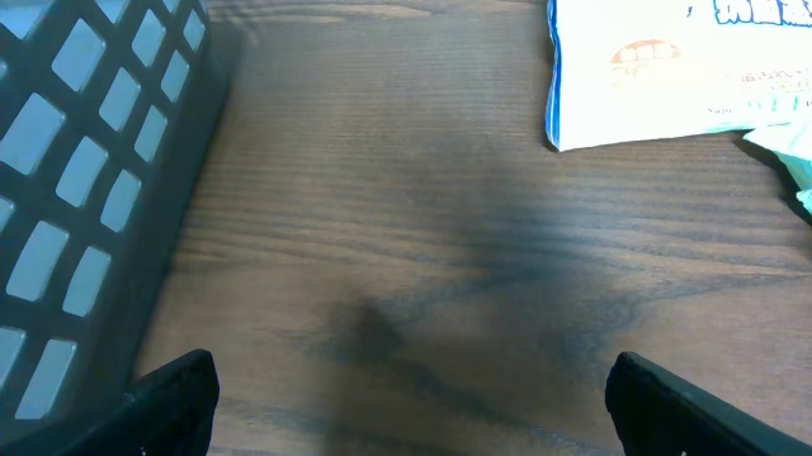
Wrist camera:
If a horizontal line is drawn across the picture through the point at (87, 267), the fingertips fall below it.
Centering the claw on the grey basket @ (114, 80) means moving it 11.6 cm left and 5.4 cm up.
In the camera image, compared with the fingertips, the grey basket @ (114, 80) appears higher.
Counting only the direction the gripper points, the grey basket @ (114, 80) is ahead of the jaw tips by 10.0 cm.
